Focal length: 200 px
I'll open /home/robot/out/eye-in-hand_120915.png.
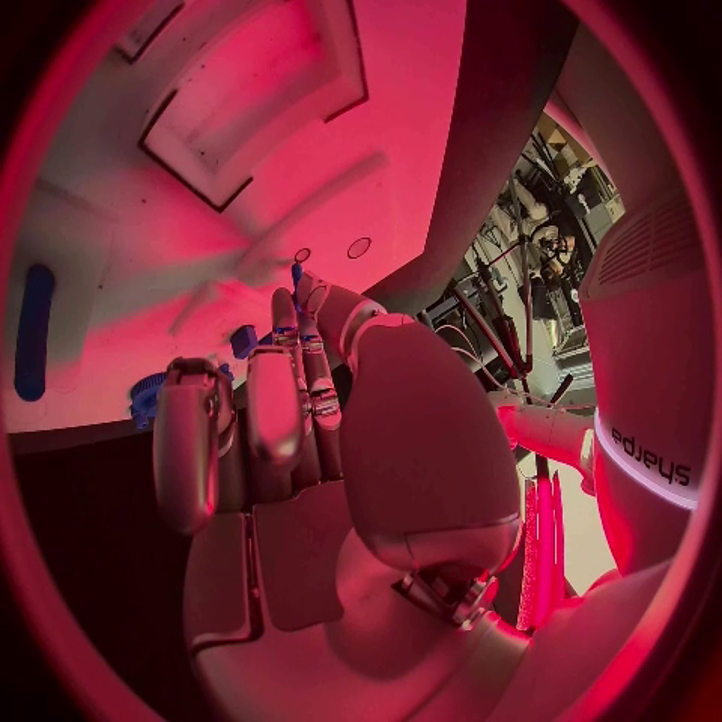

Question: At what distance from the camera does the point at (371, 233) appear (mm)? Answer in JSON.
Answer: {"answer_mm": 156}

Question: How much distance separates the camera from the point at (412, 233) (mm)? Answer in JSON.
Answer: {"answer_mm": 194}

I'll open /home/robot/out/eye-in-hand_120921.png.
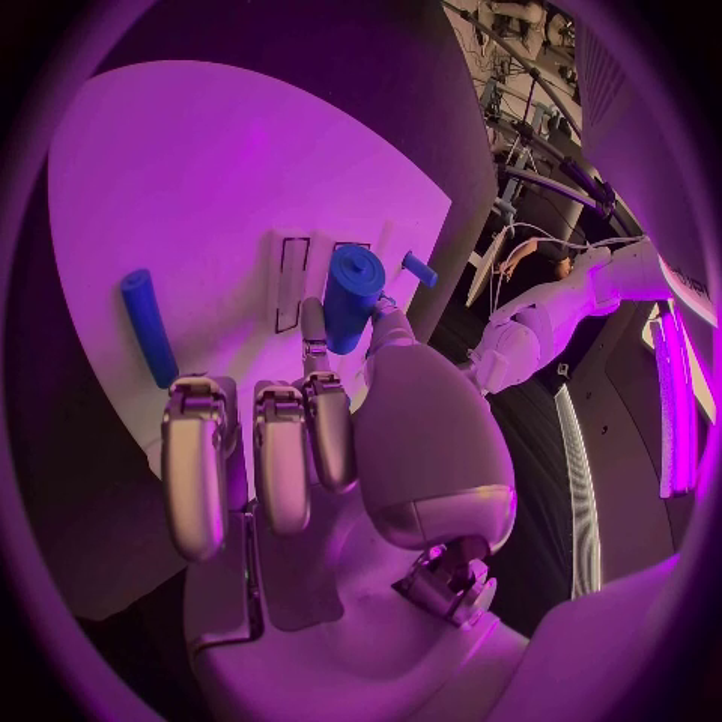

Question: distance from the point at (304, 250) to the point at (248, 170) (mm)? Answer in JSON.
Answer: {"answer_mm": 52}

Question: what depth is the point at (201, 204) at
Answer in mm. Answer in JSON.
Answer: {"answer_mm": 68}

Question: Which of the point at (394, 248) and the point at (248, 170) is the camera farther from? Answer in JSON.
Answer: {"answer": "point at (394, 248)"}

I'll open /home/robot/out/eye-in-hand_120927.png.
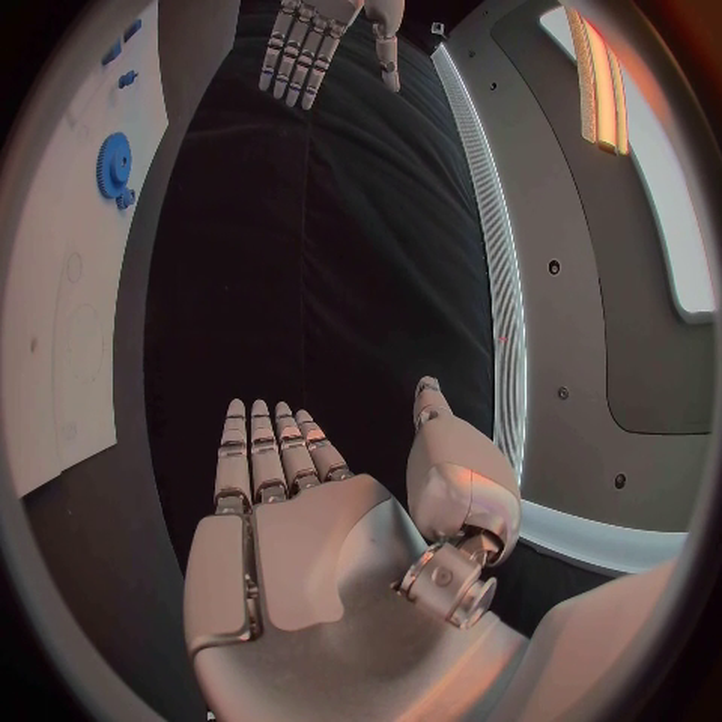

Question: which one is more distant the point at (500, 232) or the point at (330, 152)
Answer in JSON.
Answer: {"answer": "point at (500, 232)"}

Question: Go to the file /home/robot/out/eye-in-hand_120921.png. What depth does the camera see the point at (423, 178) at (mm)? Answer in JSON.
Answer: {"answer_mm": 183}

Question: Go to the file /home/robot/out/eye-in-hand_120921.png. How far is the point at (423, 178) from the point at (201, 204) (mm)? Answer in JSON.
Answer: {"answer_mm": 212}

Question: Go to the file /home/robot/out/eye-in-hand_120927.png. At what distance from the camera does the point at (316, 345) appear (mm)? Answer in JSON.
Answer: {"answer_mm": 583}

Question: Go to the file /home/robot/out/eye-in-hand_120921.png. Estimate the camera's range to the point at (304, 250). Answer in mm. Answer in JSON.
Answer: {"answer_mm": 120}

